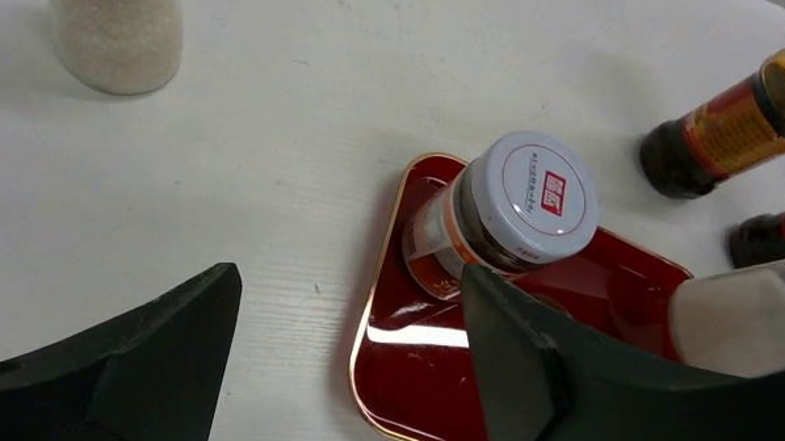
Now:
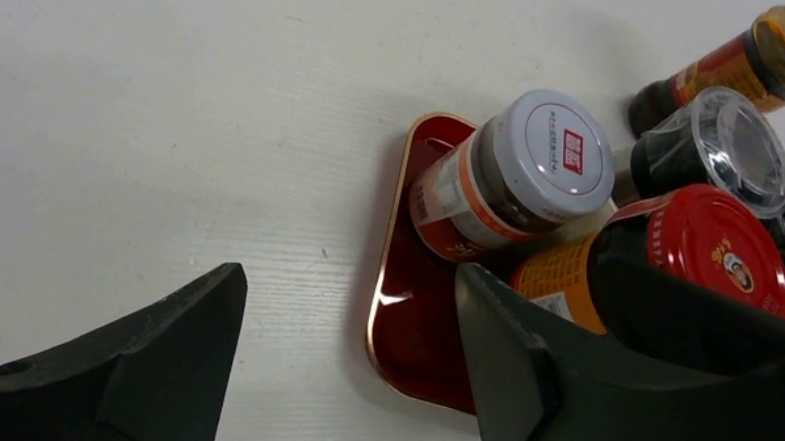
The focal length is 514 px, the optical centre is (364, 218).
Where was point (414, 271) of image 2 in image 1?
[401, 306]
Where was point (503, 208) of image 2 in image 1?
[482, 245]
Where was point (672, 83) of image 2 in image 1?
[682, 123]
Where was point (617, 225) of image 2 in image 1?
moved
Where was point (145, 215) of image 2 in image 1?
[143, 248]
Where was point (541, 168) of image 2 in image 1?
[517, 208]
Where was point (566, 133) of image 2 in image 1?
[547, 174]
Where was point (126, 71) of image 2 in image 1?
[136, 113]
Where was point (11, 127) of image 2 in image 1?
[27, 165]
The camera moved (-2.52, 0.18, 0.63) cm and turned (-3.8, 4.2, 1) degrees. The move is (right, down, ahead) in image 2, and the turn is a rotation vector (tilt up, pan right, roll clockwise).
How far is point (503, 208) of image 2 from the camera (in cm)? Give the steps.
Match in image 1: (482, 245)
Lens distortion: small
Without the rotation = (482, 245) rotated by (3.8, -4.2, -1) degrees = (443, 209)
Shift in x = 443 − 503 = -60 px
Pixels from centre = 443 − 364 = 79 px
Depth = (focal length × move right − pixels from centre × move ahead) / shift = (514 × (-2.52) − 79 × 0.63) / (-60) = (-1295.28 − 49.77) / (-60) = -1345.05 / (-60) = 22.4 cm
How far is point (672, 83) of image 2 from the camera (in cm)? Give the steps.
Match in image 1: (682, 123)
Lens distortion: small
Without the rotation = (682, 123) rotated by (3.8, -4.2, -1) degrees = (634, 87)
Shift in x = 634 − 672 = -38 px
Pixels from centre = 634 − 364 = 270 px
Depth = (focal length × move right − pixels from centre × move ahead) / shift = (514 × (-2.52) − 270 × 0.63) / (-38) = (-1295.28 − 170.1) / (-38) = -1465.38 / (-38) = 38.6 cm
